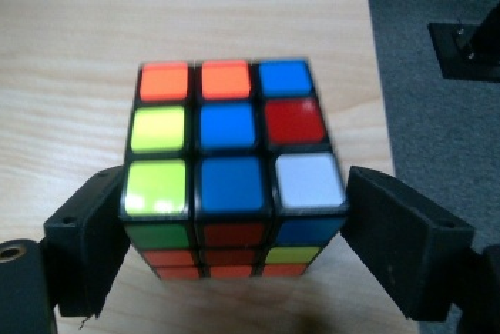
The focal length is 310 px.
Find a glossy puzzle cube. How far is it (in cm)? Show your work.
Pixel: (230, 167)
Endpoints: (126, 169), (338, 169)
Size in pixels = 338 - 126 = 212 px
True size ≈ 4.7 cm
Distance from the camera = focal length · true size / size in pixels = 310 · 4.7 / 212 = 6.9 cm
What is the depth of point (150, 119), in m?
0.08
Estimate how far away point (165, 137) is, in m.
0.07
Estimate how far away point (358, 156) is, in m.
0.15
